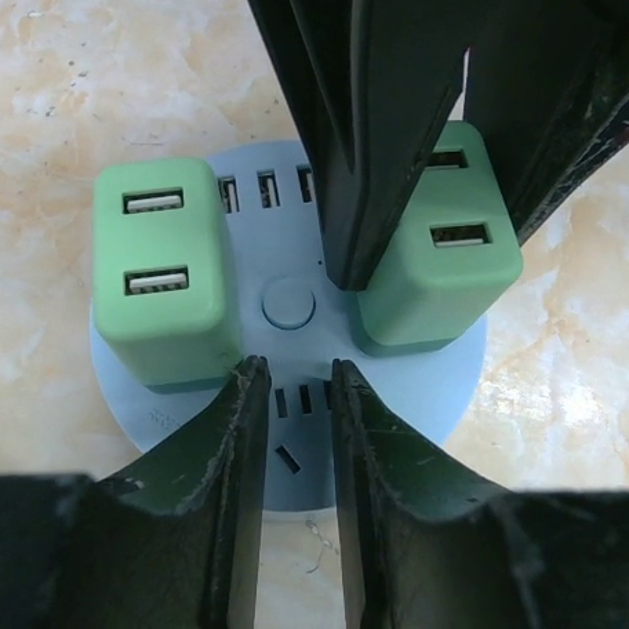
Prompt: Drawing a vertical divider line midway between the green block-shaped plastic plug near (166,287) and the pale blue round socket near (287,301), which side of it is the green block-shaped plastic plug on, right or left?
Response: left

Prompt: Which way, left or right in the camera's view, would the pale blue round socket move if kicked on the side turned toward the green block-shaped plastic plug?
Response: right

